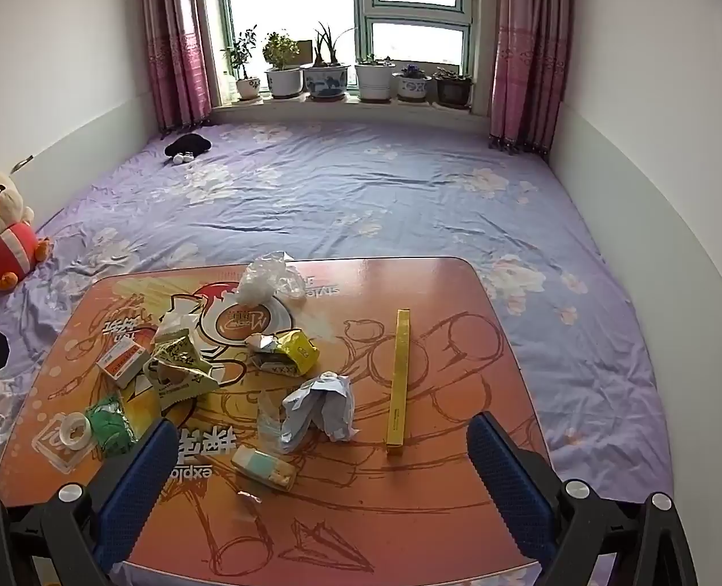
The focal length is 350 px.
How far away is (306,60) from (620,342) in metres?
1.867

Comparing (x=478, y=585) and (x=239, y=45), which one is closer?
(x=478, y=585)

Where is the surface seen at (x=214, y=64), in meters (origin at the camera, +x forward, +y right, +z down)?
(1.535, -0.773, -1.306)

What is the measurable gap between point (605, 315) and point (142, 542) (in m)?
0.944

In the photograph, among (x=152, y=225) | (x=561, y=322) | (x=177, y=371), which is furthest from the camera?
(x=152, y=225)

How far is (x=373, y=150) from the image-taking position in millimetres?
1431

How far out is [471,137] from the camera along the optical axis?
1549mm

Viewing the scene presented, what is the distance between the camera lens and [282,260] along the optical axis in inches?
15.04

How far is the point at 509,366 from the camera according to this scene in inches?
13.00

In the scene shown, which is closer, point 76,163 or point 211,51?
point 76,163

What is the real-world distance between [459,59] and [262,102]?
1076 millimetres

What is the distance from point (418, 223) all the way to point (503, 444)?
0.977 meters

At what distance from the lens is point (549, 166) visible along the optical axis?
1.402 metres

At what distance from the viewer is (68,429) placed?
0.803 ft

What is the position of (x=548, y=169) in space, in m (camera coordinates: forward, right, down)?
(1.360, 0.857, -0.565)

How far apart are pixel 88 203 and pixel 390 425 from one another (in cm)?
157.7

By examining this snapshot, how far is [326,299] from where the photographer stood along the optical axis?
40.3cm

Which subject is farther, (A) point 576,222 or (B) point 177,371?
(A) point 576,222

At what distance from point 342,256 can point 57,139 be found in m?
1.417

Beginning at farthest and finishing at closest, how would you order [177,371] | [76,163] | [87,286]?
[76,163]
[87,286]
[177,371]

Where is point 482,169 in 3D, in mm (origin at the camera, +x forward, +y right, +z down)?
(1336, 510, -516)

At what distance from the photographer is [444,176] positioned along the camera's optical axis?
1277 millimetres

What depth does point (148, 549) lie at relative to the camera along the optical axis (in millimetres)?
179
